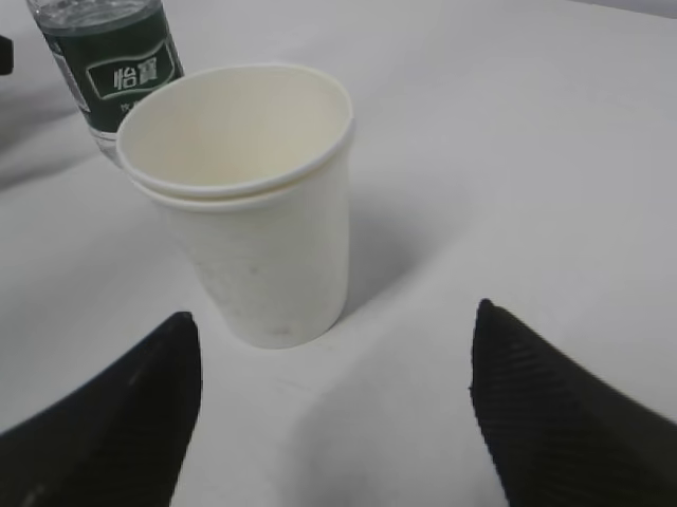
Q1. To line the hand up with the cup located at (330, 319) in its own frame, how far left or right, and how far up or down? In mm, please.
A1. left by 1 mm, then down by 41 mm

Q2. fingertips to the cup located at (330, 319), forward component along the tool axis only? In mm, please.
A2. approx. 71 mm

